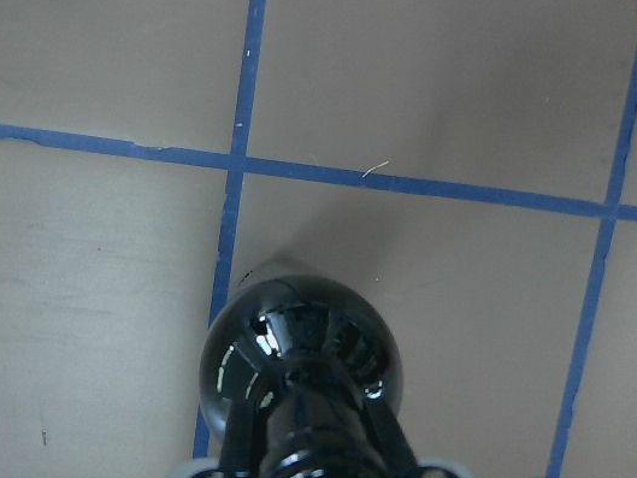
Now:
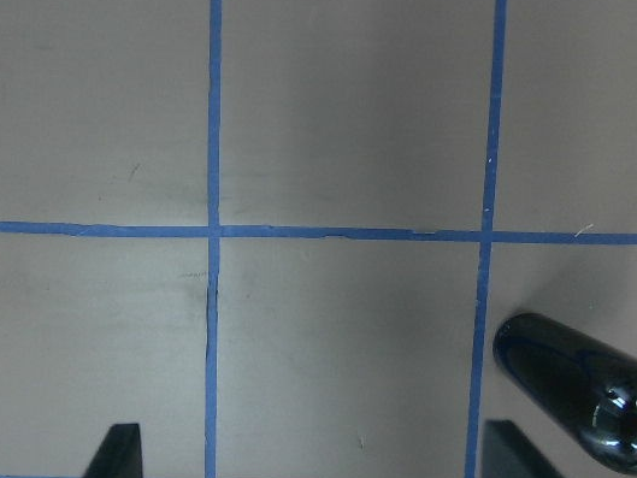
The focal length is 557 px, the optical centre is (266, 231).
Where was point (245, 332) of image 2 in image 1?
out of view
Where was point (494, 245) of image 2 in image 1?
[248, 175]
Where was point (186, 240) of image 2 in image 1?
out of view
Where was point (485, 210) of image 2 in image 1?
[238, 125]
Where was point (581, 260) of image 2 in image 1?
[367, 211]
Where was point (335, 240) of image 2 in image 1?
[19, 145]
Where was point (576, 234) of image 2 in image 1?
[363, 173]
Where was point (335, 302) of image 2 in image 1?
[16, 235]
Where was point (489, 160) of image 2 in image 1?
[247, 53]
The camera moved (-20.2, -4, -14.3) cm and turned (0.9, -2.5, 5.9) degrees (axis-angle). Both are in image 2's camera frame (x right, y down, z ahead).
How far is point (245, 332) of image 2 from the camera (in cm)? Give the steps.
In image 1: out of view, so can't triangulate
Depth: about 50.2 cm
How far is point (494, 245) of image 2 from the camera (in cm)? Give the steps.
In image 1: (248, 175)
Lens distortion: small
With the camera's turn undone = (248, 175) rotated by (-0.9, 2.5, -5.9) degrees = (267, 185)
Parallax in x = 267 - 494 = -227 px
Pixels from centre = 267 - 266 = 1 px
Depth = (focal length * move right - pixels from centre * move ahead) / parallax = (557 * (-20.2) - 1 * (-14.3)) / (-227) = (-11251.4 - (-14.3)) / (-227) = -11237.1 / (-227) = 49.5 cm
